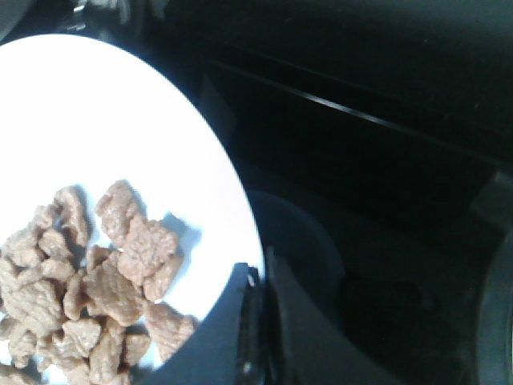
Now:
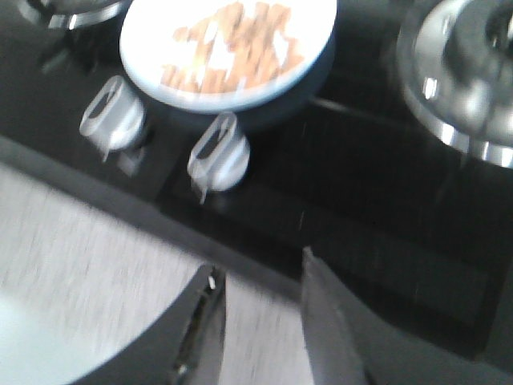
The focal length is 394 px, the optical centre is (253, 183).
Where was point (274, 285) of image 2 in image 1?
out of view
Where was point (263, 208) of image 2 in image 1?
out of view
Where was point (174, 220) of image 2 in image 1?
out of view
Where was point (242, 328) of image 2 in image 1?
out of view
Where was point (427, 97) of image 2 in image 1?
out of view
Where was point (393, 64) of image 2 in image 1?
[471, 332]
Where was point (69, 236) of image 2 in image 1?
out of view
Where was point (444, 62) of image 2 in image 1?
out of view
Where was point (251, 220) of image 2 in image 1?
out of view
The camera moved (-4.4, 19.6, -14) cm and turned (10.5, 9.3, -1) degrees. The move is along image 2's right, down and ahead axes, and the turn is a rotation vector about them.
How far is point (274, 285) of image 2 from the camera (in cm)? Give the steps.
Match in image 1: out of view, so can't triangulate
Depth by eye ≈ 25.9 cm
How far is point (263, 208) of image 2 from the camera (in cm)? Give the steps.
Match in image 1: out of view, so can't triangulate
Depth by eye ≈ 28.2 cm
